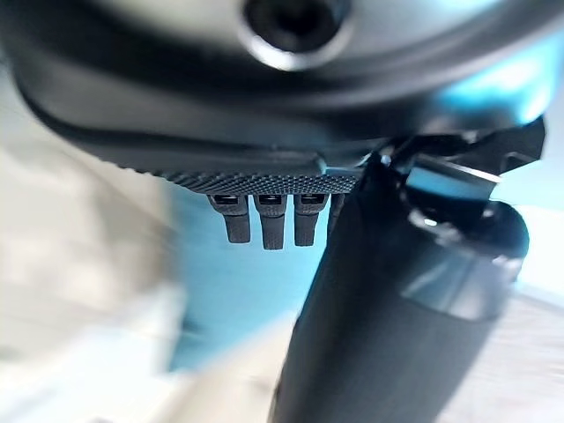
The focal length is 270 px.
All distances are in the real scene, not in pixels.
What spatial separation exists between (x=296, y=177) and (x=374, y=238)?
32mm

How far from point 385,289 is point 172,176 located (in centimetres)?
6.2

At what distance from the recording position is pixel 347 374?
72 millimetres

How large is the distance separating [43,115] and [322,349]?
85mm

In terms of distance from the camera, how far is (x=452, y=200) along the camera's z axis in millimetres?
61

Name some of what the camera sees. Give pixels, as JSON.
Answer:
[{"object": "cushion", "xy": [224, 281]}]

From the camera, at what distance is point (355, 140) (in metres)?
0.055

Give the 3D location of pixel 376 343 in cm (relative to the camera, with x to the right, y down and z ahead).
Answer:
(2.0, 3.0, 6.5)

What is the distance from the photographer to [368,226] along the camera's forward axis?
6.4 centimetres

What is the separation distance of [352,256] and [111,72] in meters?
0.061

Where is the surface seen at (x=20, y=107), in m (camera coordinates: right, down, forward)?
(-0.238, -0.100, 0.229)

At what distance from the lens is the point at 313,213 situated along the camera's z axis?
0.148 meters

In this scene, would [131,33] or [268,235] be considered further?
[268,235]

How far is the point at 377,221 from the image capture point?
0.204ft

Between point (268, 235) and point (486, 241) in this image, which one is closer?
point (486, 241)

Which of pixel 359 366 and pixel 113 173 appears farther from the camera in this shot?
pixel 113 173

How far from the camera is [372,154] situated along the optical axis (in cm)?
6.5

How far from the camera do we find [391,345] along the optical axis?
0.209 feet
